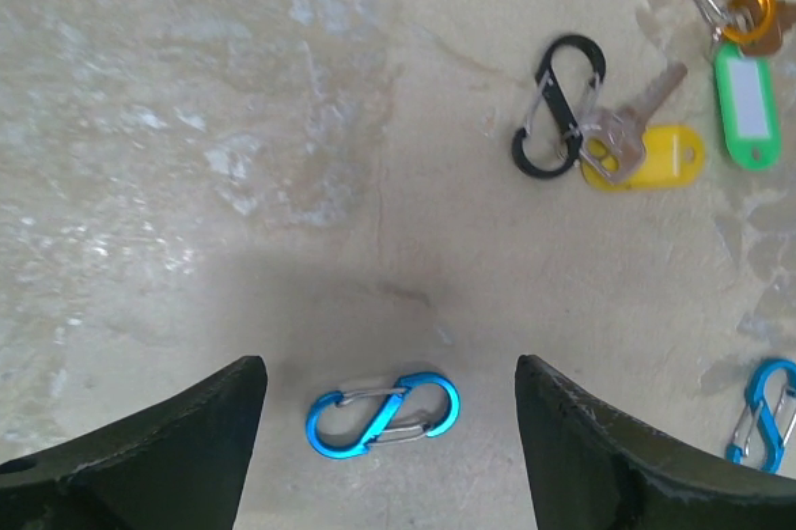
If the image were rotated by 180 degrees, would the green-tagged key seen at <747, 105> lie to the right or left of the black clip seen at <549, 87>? left
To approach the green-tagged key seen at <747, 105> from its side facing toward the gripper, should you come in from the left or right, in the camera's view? left
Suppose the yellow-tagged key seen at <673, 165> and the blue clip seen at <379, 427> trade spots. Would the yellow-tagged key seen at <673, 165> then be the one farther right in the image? no
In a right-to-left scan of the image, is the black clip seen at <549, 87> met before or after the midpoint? before
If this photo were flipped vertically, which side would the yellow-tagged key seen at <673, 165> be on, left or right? right
